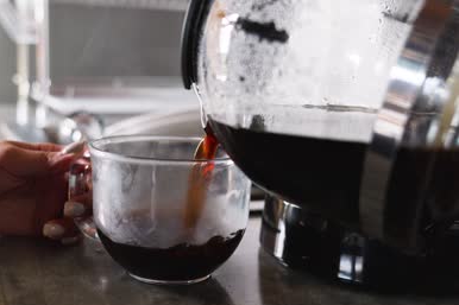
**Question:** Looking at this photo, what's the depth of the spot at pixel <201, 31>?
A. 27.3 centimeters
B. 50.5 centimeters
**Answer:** B.

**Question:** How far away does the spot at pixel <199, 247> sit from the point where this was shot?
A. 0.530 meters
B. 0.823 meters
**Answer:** A.

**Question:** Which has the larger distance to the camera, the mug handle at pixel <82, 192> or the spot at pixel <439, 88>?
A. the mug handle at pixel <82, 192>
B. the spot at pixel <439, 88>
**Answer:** A.

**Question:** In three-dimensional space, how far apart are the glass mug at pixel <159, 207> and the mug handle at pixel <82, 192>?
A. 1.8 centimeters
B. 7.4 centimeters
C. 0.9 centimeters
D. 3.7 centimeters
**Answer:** B.

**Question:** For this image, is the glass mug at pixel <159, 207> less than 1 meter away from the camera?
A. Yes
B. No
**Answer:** A.

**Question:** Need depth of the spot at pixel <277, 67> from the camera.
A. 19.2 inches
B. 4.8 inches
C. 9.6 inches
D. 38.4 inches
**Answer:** A.

